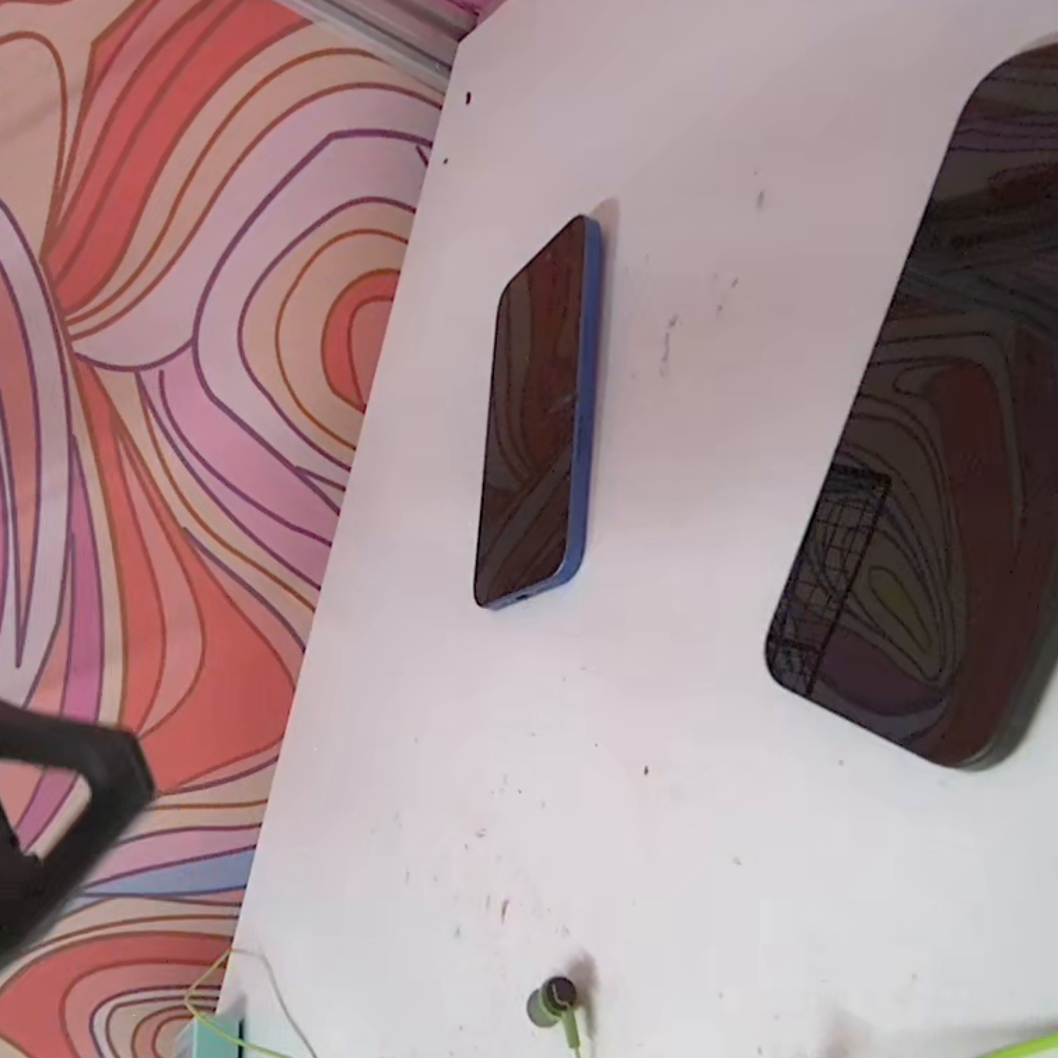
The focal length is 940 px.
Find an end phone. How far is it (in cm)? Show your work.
Location: (536, 406)
Opposite edges: (527, 598), (555, 232)
Apparent span = sqrt((555 - 527)**2 + (598 - 232)**2) = 367 px
Actual span ~ 15.4 cm
Depth = focal length * actual span / apparent span = 940 * 15.4 / 367 = 39.4 cm
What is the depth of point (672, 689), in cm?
30.1
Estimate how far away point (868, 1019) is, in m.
0.217
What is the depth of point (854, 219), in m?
0.271
